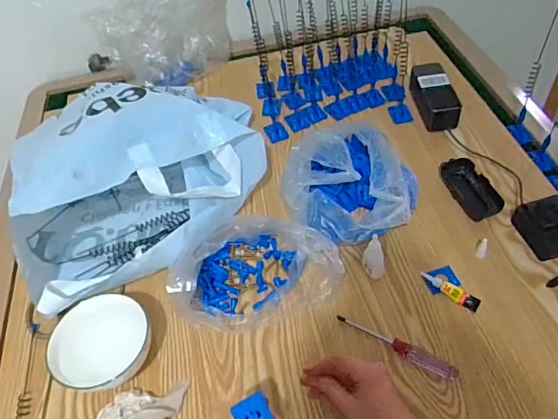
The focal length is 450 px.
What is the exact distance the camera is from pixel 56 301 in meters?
0.591

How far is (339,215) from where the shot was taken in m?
0.622

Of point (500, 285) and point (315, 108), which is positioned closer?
point (500, 285)

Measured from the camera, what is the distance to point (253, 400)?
1.485 feet

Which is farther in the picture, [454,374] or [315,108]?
[315,108]

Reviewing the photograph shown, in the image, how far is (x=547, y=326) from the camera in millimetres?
532

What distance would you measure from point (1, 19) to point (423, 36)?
101.4 cm

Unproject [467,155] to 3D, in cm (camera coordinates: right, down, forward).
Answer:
(30.1, -8.7, 71.0)

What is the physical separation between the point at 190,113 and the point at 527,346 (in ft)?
1.748

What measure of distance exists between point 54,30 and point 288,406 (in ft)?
3.696

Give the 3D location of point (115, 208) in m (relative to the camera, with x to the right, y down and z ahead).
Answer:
(-0.258, -0.002, 0.733)

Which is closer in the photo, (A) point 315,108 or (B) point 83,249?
(B) point 83,249

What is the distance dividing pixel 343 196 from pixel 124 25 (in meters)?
0.542

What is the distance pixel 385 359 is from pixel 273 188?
326mm

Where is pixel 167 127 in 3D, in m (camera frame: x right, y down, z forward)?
(-0.155, -0.115, 0.648)

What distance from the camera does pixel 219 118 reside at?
665mm

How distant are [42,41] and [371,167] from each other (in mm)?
980

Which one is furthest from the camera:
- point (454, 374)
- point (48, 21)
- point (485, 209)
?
point (48, 21)

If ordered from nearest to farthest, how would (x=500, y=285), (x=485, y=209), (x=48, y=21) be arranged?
(x=500, y=285) < (x=485, y=209) < (x=48, y=21)

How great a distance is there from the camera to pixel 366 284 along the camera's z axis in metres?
0.594

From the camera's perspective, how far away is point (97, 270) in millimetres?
661

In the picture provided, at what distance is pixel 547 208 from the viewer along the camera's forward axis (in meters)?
0.597

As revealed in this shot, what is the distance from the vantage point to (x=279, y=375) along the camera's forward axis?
1.768ft
